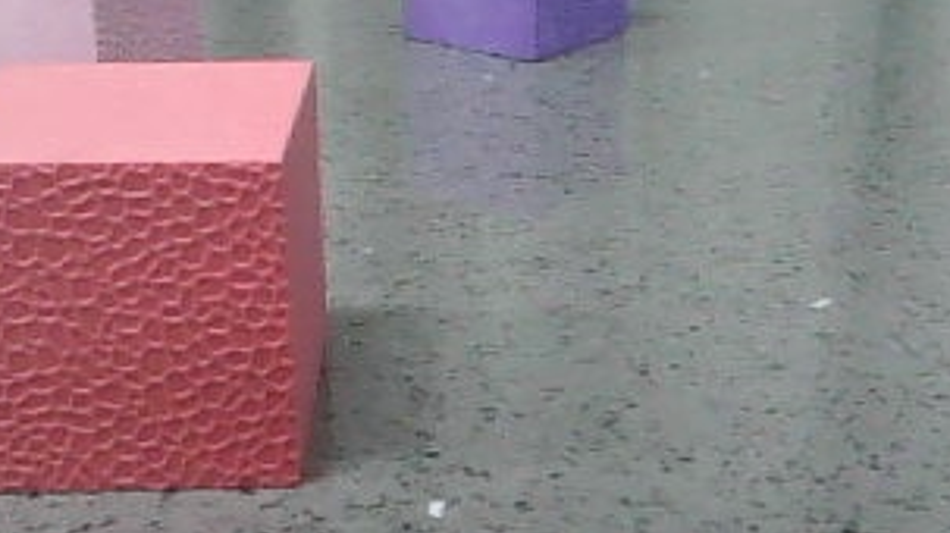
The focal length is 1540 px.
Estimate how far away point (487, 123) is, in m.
0.547
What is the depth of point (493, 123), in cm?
54.6
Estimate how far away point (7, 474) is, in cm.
26.3
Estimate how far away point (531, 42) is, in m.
0.528
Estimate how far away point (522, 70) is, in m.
0.532
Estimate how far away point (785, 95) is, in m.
0.714
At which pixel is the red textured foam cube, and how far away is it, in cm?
(123, 264), 25.0 cm
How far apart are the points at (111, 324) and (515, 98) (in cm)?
30.3
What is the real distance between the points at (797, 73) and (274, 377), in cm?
50.2
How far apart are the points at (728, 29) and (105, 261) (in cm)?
51.9
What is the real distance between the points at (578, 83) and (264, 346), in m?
0.317
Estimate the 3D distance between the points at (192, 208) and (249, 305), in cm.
1.9
